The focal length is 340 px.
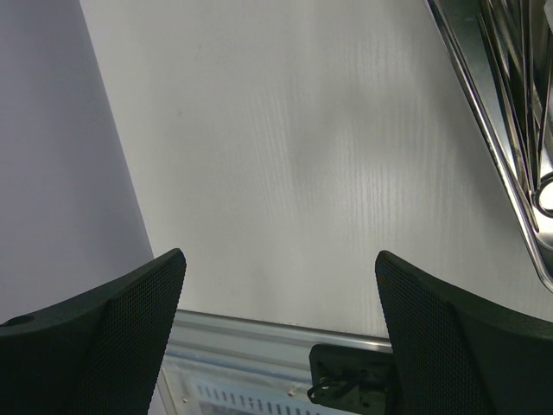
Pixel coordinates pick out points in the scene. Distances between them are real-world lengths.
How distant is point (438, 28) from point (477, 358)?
7.43 inches

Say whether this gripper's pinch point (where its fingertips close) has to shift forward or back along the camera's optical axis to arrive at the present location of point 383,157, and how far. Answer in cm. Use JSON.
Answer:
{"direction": "forward", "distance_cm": 8.2}

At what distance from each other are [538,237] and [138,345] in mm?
229

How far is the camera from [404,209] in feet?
0.78

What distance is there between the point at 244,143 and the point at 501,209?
186mm

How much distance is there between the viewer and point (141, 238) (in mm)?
349

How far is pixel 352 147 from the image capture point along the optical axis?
0.24m

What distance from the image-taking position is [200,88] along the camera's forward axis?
26.2 cm

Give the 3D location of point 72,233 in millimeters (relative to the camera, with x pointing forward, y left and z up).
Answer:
(312, 196, -21)

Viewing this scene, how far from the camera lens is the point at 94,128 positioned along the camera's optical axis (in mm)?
310

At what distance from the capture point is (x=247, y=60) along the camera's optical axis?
0.24m

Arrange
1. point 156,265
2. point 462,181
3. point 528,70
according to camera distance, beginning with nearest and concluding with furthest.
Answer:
1. point 156,265
2. point 528,70
3. point 462,181

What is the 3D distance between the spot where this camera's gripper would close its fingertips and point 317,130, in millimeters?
122

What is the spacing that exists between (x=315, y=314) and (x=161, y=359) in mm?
200

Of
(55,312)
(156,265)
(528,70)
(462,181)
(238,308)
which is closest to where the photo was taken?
(55,312)

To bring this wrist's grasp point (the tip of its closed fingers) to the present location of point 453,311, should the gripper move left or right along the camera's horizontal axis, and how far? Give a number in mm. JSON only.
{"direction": "right", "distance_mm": 43}

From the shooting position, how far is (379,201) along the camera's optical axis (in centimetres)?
24.3

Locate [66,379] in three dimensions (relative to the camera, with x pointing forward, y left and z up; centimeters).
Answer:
(6.8, 4.4, -3.5)

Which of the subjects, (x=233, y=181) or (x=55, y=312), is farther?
(x=233, y=181)

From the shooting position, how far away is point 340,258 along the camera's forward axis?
27.2 centimetres

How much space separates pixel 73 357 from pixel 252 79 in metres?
0.22

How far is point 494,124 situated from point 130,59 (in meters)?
0.27

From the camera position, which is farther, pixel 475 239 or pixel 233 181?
pixel 233 181

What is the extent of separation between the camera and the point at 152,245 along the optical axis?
1.138 feet

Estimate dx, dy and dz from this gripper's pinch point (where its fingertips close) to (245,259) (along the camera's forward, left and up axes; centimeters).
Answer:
(15.9, 3.2, -2.5)

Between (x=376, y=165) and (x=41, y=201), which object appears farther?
(x=41, y=201)

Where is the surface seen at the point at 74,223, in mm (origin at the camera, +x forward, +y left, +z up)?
(314, 195, -13)
